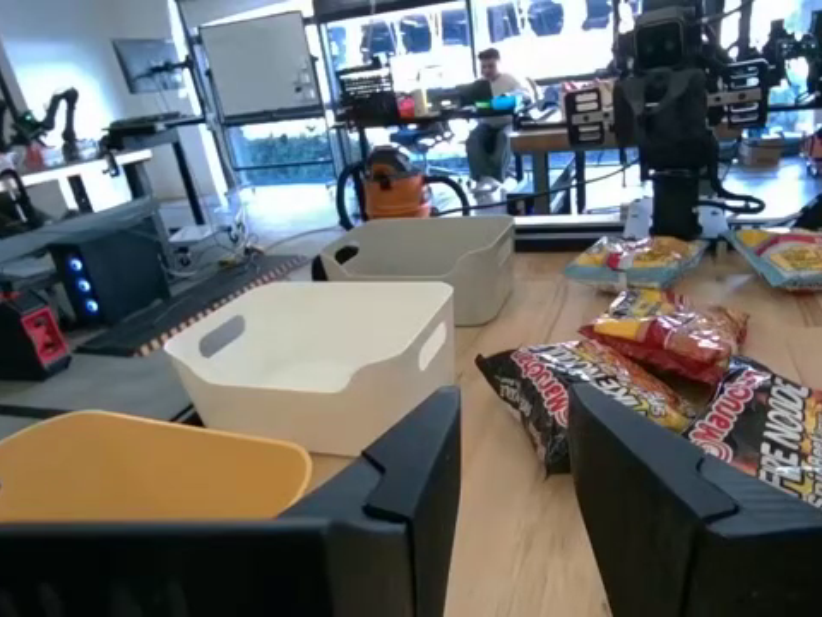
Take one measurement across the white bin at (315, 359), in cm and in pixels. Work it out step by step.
Physical size ≈ 20.5 cm
Opposite edges: (177, 369), (452, 369)
Size in the image = 452 − 177 = 275 px
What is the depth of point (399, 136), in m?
3.685
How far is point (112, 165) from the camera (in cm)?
297.9
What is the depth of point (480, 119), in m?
3.301
